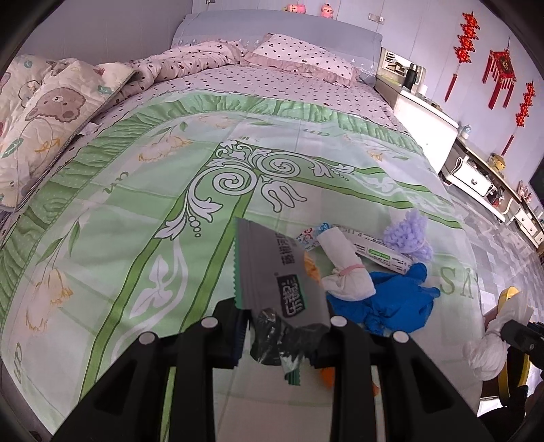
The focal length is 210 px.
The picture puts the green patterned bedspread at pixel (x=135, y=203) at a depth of 25.7 cm.
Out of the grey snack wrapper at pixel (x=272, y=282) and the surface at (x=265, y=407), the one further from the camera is the surface at (x=265, y=407).
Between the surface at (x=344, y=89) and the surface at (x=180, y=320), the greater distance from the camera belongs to the surface at (x=344, y=89).
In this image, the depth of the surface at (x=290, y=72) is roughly 112.6 cm.
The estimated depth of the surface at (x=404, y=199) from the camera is 32.1 cm.
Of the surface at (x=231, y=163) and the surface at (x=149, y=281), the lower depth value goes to the surface at (x=149, y=281).
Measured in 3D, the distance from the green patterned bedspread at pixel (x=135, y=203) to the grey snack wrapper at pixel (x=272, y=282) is 27.1 cm.
